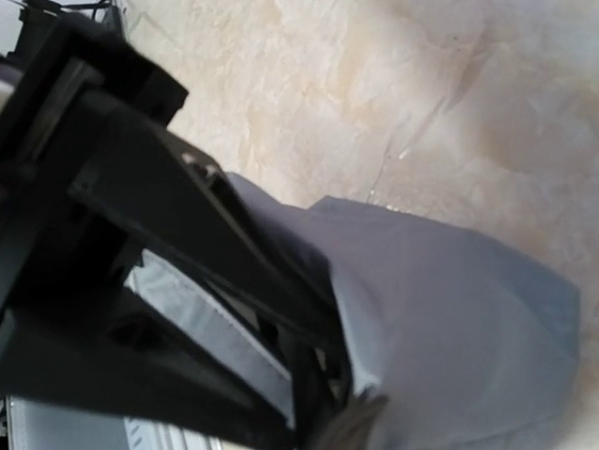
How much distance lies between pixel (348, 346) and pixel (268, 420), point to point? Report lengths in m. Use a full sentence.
Pixel (268, 420) lies at a distance from pixel (348, 346) of about 0.031 meters.
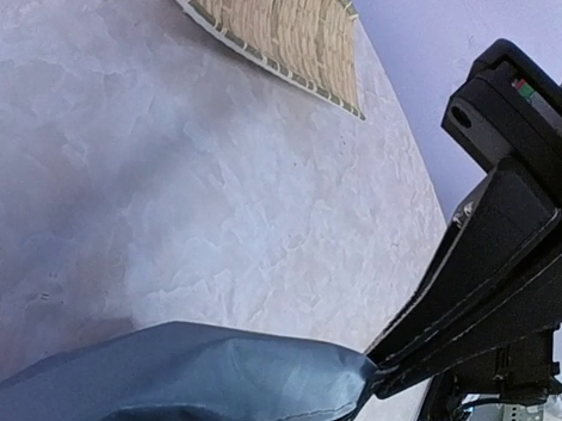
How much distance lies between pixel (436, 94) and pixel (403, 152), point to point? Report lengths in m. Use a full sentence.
Pixel (403, 152) lies at a distance from pixel (436, 94) of about 0.120 meters.
